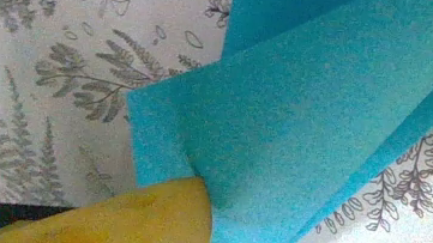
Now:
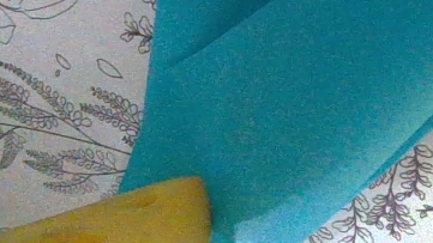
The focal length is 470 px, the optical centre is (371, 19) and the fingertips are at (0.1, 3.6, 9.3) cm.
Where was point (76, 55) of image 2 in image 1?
[170, 27]
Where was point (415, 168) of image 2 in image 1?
out of view
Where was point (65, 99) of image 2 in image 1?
[158, 65]
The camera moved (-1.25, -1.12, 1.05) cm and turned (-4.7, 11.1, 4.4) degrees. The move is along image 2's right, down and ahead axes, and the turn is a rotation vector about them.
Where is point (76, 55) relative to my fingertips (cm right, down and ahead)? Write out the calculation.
In image 1: (170, 27)
Lens distortion: small
Without the rotation = (170, 27) rotated by (4.7, -11.1, -4.4) degrees = (51, 8)
Disparity in y = 8 − 55 = -47 px
Pixels from centre = 8 − 19 = -11 px
Depth = (focal length × move down − pixels from centre × move ahead) / disparity = (470 × (-1.12) − (-11) × 1.05) / (-47) = (-526.4 − (-11.55)) / (-47) = -514.85 / (-47) = 11.0 cm
Right of the camera = (x − centre x) × depth / focal length = (76 − 371) × 11.0 / 470 = -6.9 cm
Down from the camera = (y − centre y) × depth / focal length = (55 − 19) × 11.0 / 470 = 0.8 cm
From the fingertips = (right, down, depth) − fingertips = (-6.9, 0.8, 11.0) − (0.1, 3.6, 9.3) = (-7.0, -2.8, 1.7) cm
Between the fingers? no
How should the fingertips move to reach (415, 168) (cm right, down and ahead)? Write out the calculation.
In image 1: out of view, so can't triangulate
Depth by eye ≈ 9.4 cm
Right of the camera = (x − centre x) × depth / focal length = (415 − 371) × 9.4 / 470 = 0.9 cm
Down from the camera = (y − centre y) × depth / focal length = (168 − 19) × 9.4 / 470 = 3.0 cm
From the fingertips = (right, down, depth) − fingertips = (0.9, 3.0, 9.4) − (0.1, 3.6, 9.3) = (0.8, -0.6, 0.1) cm
Between the fingers? yes
